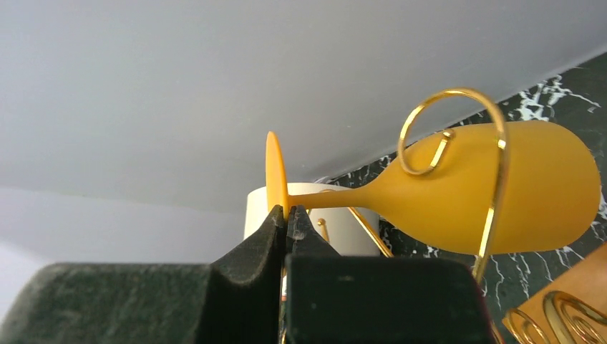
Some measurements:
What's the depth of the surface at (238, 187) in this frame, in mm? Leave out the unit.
858
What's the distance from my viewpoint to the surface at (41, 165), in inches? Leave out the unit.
27.5
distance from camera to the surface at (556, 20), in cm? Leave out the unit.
33.6
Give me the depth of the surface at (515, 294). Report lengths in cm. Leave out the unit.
40.1
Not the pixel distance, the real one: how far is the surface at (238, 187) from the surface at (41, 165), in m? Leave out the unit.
0.451
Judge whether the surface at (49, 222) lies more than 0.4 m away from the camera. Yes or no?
yes
